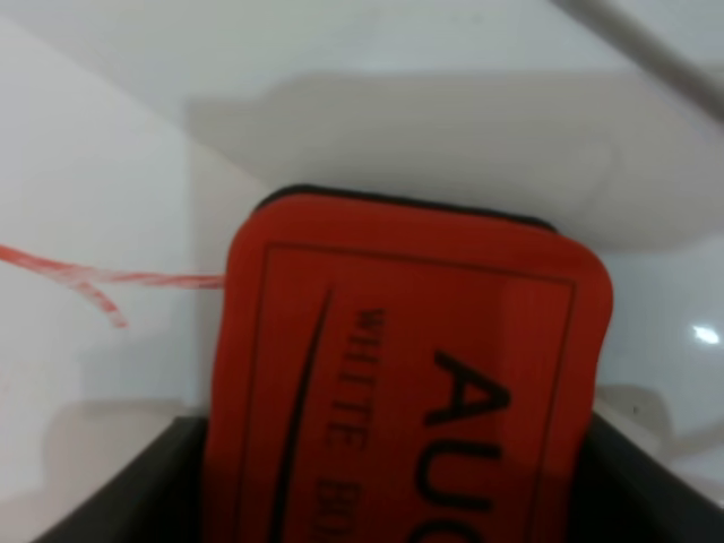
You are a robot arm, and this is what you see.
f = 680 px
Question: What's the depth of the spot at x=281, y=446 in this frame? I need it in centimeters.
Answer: 9.5

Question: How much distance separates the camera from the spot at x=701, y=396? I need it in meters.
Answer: 0.126

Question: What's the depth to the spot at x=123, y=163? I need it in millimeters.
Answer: 115

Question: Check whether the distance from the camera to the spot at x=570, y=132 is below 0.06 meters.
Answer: Nope.

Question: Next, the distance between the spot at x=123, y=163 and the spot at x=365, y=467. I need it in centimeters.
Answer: 6.4

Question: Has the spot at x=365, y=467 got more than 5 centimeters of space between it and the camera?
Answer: Yep.

